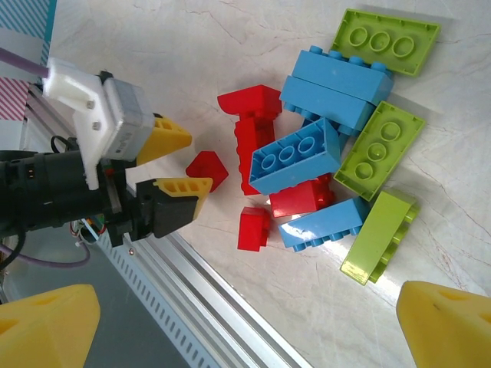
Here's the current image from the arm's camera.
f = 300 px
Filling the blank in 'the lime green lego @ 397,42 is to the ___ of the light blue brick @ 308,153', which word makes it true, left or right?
Right

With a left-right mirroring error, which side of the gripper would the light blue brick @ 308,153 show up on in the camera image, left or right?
Left

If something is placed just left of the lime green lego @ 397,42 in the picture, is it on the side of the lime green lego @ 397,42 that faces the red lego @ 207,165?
Yes

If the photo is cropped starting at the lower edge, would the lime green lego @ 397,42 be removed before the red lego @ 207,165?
No

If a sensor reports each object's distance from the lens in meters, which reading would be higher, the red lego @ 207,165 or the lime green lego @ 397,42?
The red lego

